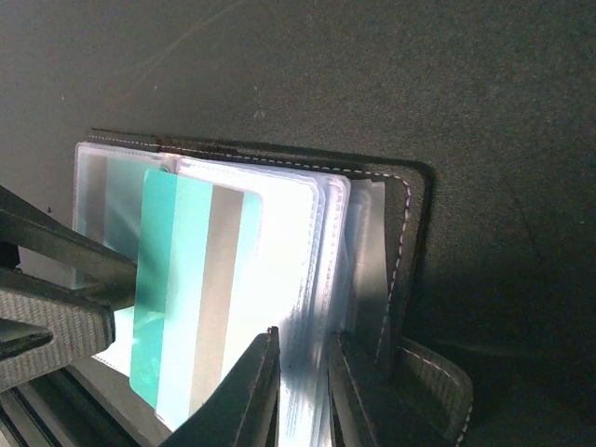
Q: What depth does the camera see point (538, 82) at?
[a] 36 millimetres
[b] 73 millimetres
[c] 18 millimetres
A: b
Q: Depth estimate for point (204, 358), please.
[a] 166 millimetres
[b] 77 millimetres
[c] 113 millimetres
A: c
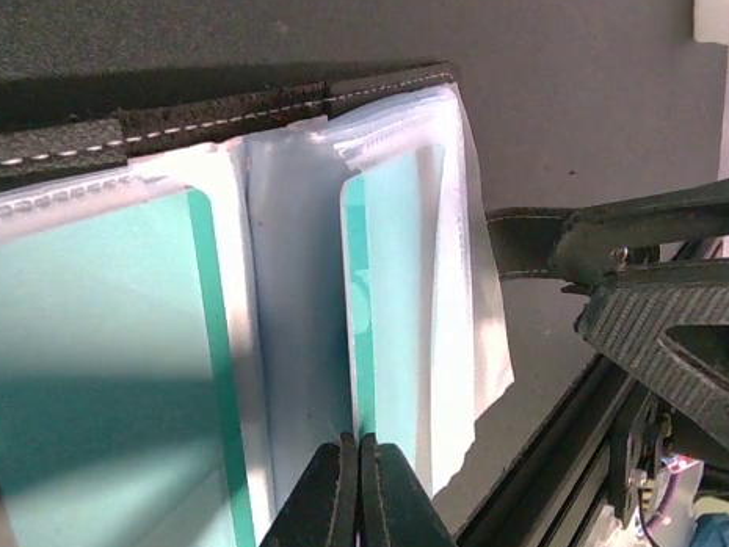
Q: What depth does the camera see point (491, 290) at?
[a] 166 millimetres
[b] 337 millimetres
[c] 1393 millimetres
[d] 685 millimetres
A: a
Q: Depth estimate for point (279, 326), please.
[a] 100 millimetres
[b] 23 millimetres
[c] 37 millimetres
[d] 61 millimetres
A: a
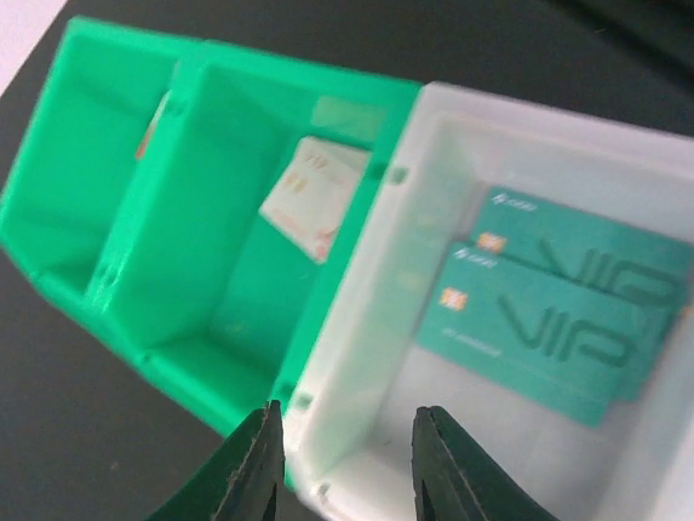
Q: What depth does the camera see point (194, 252) at?
[a] 137 millimetres
[b] 256 millimetres
A: b
Q: Depth estimate for point (671, 109), please.
[a] 319 millimetres
[b] 207 millimetres
A: b
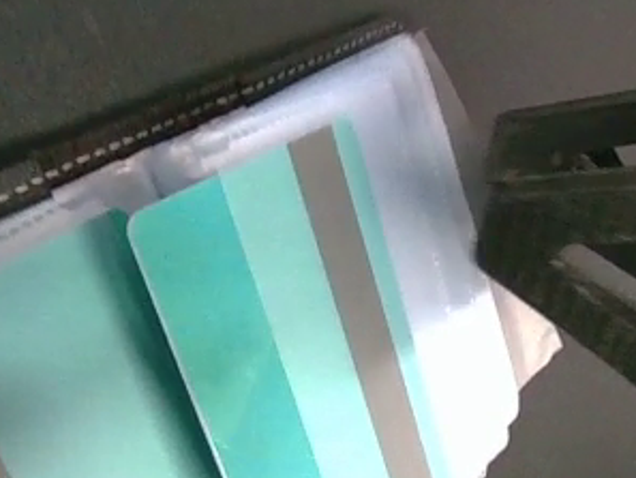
Q: What depth does the camera see point (118, 414) at?
[a] 127 millimetres
[b] 265 millimetres
[c] 555 millimetres
A: a
Q: Depth estimate for point (335, 459), please.
[a] 286 millimetres
[b] 150 millimetres
A: b
